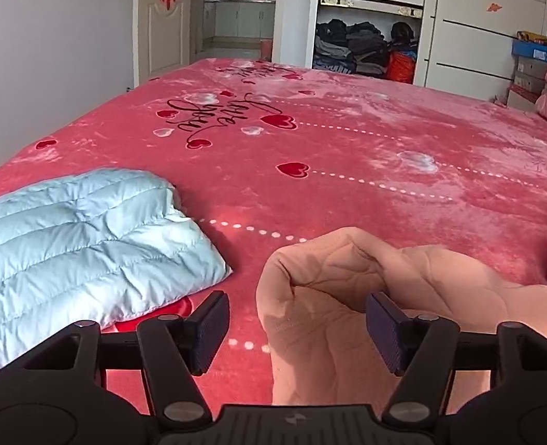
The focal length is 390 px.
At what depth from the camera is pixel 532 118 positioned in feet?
3.644

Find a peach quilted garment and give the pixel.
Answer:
[450,293]

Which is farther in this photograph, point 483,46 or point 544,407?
point 483,46

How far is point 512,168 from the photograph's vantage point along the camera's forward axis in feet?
2.124

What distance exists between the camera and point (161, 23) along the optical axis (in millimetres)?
2226

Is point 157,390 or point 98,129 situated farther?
point 98,129

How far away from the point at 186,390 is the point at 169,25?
2.723m

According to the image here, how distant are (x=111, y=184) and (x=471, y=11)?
2.338 meters

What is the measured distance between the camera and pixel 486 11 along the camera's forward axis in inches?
71.30

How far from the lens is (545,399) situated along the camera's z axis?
5.3cm

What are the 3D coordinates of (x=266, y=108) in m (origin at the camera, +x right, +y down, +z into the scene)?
(-0.018, -0.255, 0.839)

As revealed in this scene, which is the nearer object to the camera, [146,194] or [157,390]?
[157,390]

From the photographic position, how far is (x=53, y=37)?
143.1 centimetres

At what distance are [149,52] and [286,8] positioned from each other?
0.996 m

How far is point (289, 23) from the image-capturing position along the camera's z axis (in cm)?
240.8

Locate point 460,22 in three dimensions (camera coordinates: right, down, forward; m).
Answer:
(1.116, -1.205, 1.893)

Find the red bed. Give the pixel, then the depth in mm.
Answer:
(373, 148), 671 mm

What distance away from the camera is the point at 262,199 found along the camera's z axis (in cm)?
49.1

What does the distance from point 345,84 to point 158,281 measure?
103.2cm
